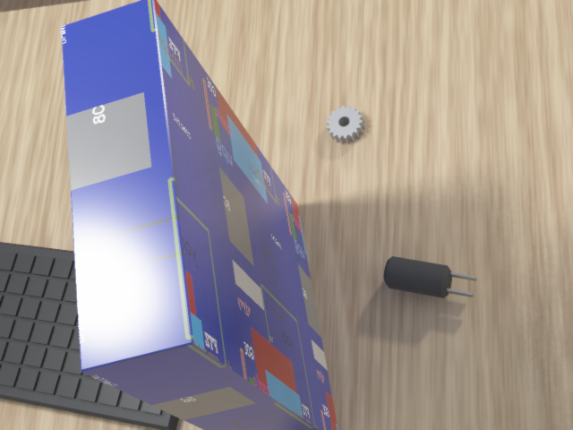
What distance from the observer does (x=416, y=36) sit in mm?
768

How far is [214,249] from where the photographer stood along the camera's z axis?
0.471 meters

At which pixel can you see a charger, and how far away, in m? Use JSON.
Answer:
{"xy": [422, 278], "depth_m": 0.657}

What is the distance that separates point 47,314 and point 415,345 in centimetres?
30.3

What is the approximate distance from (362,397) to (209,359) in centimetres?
26.4

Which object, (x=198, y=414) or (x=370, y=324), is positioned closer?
(x=198, y=414)

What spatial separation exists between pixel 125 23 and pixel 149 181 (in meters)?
0.098

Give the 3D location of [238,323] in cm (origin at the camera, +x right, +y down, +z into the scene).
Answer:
(-2.5, 5.7, 47.8)

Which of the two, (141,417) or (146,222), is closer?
(146,222)

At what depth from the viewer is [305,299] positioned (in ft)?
2.192

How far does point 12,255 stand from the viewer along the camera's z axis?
30.66 inches

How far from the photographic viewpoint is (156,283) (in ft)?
1.367

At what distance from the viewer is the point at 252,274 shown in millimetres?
533

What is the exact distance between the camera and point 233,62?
812 millimetres

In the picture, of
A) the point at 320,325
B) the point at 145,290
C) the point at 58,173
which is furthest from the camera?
the point at 58,173

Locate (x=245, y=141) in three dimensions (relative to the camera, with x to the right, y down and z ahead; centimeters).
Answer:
(-2.8, -4.9, 61.1)

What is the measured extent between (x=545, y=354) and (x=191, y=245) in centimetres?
31.7

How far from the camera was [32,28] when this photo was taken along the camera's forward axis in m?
0.898
